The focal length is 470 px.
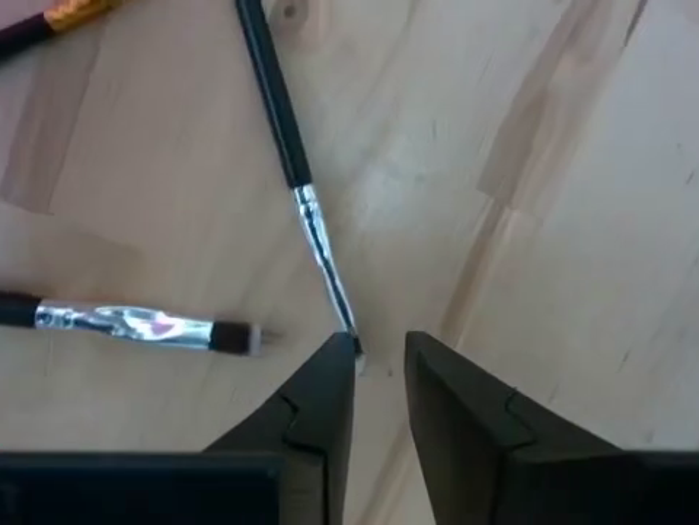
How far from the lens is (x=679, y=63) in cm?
13.2

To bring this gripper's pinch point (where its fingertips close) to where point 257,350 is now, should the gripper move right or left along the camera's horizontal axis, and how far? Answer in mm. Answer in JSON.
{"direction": "left", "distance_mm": 32}

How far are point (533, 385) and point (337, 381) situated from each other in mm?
89

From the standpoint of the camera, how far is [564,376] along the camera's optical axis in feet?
0.475

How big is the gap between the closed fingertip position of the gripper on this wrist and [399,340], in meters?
0.025

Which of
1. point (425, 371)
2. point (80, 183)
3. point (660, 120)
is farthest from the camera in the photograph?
point (660, 120)

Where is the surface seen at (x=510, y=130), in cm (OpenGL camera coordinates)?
(4.3, 3.5, -12.7)

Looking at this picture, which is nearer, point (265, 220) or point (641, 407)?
point (265, 220)

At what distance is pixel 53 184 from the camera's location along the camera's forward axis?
110 millimetres

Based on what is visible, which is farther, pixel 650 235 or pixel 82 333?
pixel 650 235

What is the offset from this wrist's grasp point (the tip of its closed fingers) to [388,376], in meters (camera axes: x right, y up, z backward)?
(0.003, -0.012, -0.025)

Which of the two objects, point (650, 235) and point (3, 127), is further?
point (650, 235)

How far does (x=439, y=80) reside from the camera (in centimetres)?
12.1

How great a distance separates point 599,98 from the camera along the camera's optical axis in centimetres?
13.0

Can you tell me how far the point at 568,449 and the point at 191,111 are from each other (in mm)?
103

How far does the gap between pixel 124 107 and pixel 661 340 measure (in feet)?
0.549

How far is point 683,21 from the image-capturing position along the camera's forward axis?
0.426ft

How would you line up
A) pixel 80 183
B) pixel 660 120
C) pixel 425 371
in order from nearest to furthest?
pixel 425 371 < pixel 80 183 < pixel 660 120

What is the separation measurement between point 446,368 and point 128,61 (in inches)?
3.84

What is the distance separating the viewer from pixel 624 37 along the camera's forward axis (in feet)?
0.419

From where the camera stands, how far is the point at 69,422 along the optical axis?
4.78 inches

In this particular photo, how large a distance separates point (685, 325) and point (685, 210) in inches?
1.44

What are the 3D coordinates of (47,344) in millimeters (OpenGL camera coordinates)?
(-77, -21, -117)

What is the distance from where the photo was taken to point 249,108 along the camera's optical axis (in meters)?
0.115

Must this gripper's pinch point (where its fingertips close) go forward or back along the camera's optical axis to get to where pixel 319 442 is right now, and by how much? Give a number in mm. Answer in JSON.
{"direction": "back", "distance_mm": 51}

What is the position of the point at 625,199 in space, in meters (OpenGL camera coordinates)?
(0.079, 0.018, -0.137)

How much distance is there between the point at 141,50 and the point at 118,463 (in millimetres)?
103
